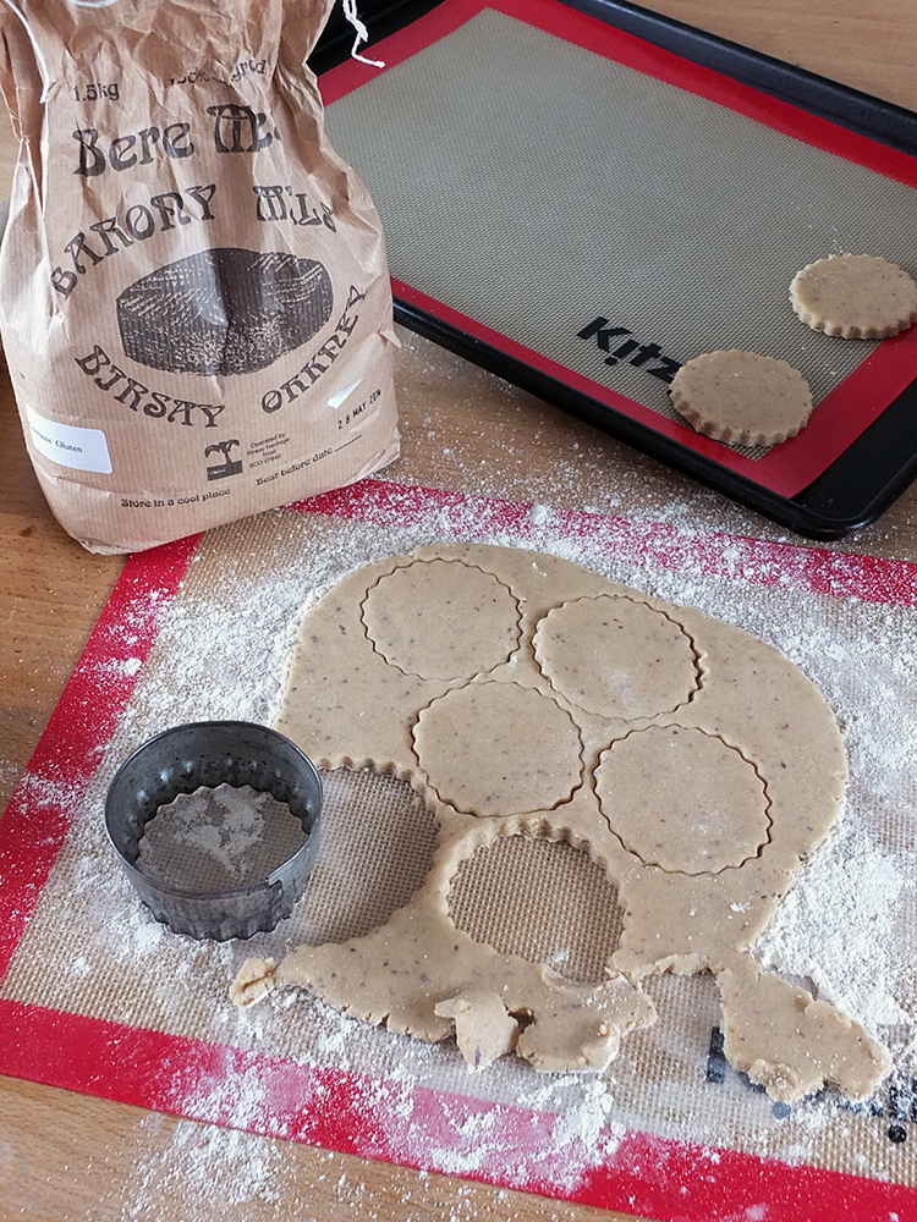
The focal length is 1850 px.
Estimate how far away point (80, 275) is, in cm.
67.9
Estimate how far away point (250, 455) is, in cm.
74.9
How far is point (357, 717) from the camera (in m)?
0.709
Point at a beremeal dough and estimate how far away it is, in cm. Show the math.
Position in the image: (589, 779)
Endpoints: (330, 593), (883, 1072)
Span in pixels = sqrt((883 - 330)^2 + (1072 - 593)^2) = 732 px
Real span: about 27.5 cm
Distance from the camera = focal length * real span / span in pixels = 1850 * 27.5 / 732 = 69.5 cm
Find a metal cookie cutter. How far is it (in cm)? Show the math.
Position in the image: (213, 838)
Endpoints: (206, 721), (232, 936)
Span in pixels = sqrt((232 - 206)^2 + (936 - 721)^2) = 217 px
Real span: about 7.8 cm
Distance from the camera = focal length * real span / span in pixels = 1850 * 7.8 / 217 = 66.5 cm
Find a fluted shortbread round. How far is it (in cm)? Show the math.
Position in the image: (742, 397)
Endpoints: (671, 386), (811, 408)
Span in pixels = sqrt((811 - 671)^2 + (408 - 386)^2) = 142 px
Real span: about 6.2 cm
Distance from the camera = focal length * real span / span in pixels = 1850 * 6.2 / 142 = 80.8 cm
